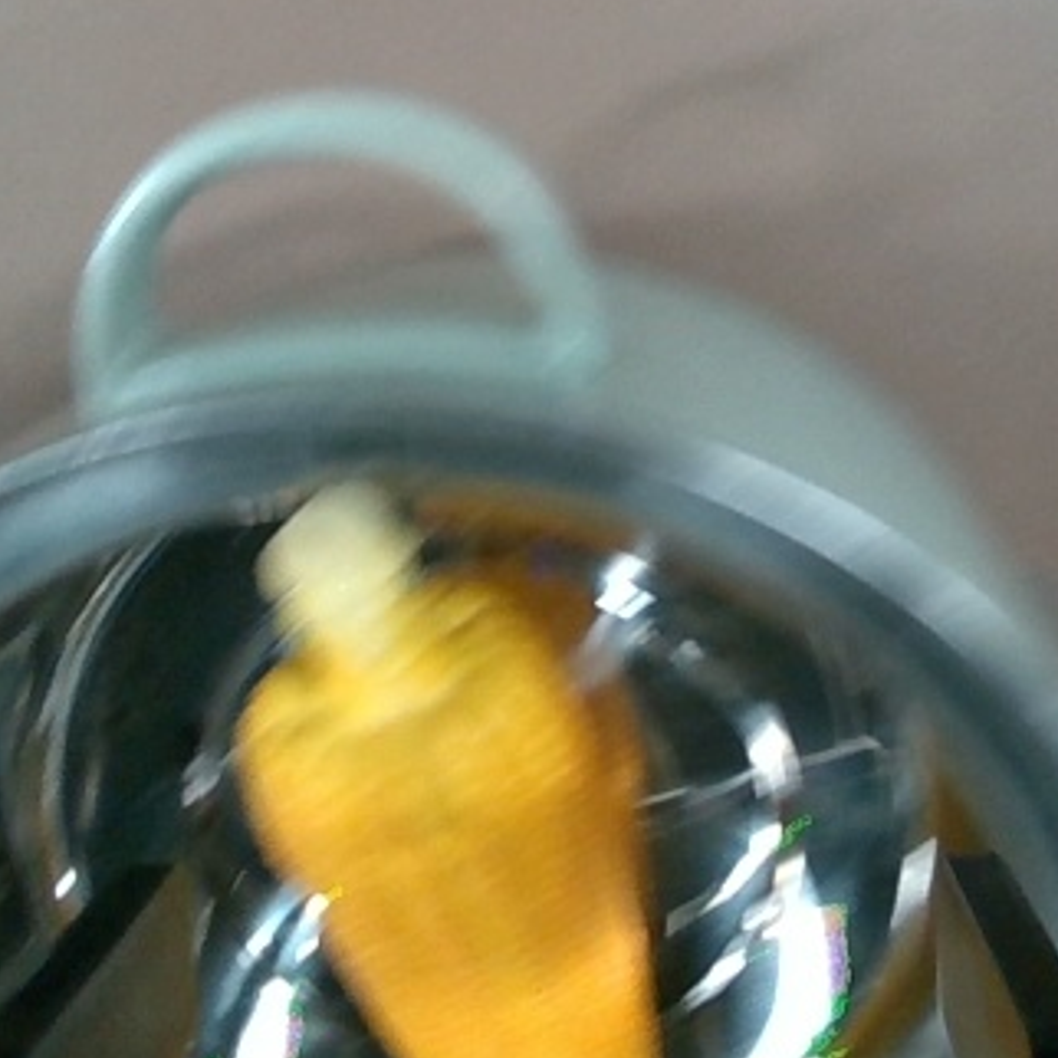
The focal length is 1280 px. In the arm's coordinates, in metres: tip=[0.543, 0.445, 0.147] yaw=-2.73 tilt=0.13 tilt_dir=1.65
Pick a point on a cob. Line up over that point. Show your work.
Cob: at (550, 1036)
Spot straight below the gripper: (592, 748)
Offset right in the picture ≈ -0.008 m
Offset up in the picture ≈ -0.048 m
Picture right, in the arm's axes = (cos(yaw), sin(yaw)) = (cos(-2.73), sin(-2.73)) = (-0.916, -0.400)
Picture up, in the arm's axes = (-sin(yaw), cos(yaw)) = (0.400, -0.916)
Move = offset right · picture right + offset up · picture up = -0.008 · (-0.916, -0.400) + (-0.048) · (0.400, -0.916) = (-0.012, 0.047) m
New position = tip + move = (0.543, 0.445) + (-0.012, 0.047) = (0.531, 0.492) m
Length of the move = √((-0.012)² + 0.047²) = 0.049 m
Lined up before the move (within 0.02 m)? 0.049 ≥ 0.02, so no
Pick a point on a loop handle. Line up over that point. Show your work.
Loop handle: at (340, 129)
Spot straight below the gripper: (592, 748)
Offset right in the picture ≈ -0.065 m
Offset up in the picture ≈ 0.092 m
Picture right, in the arm's axes = (cos(yaw), sin(yaw)) = (cos(-2.73), sin(-2.73)) = (-0.916, -0.400)
Picture up, in the arm's axes = (-sin(yaw), cos(yaw)) = (0.400, -0.916)
Move = offset right · picture right + offset up · picture up = -0.065 · (-0.916, -0.400) + 0.092 · (0.400, -0.916) = (0.096, -0.058) m
New position = tip + move = (0.543, 0.445) + (0.096, -0.058) = (0.639, 0.387) m
Length of the move = √(0.096² + (-0.058)²) = 0.112 m
Lined up before the move (within 0.02 m)? 0.112 ≥ 0.02, so no
